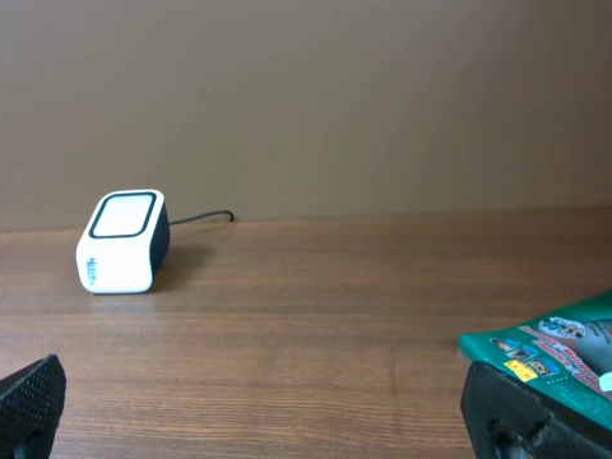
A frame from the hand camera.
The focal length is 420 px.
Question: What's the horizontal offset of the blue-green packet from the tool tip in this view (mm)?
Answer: Approximately 249mm right.

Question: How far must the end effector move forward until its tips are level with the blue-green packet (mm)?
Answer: 193mm or so.

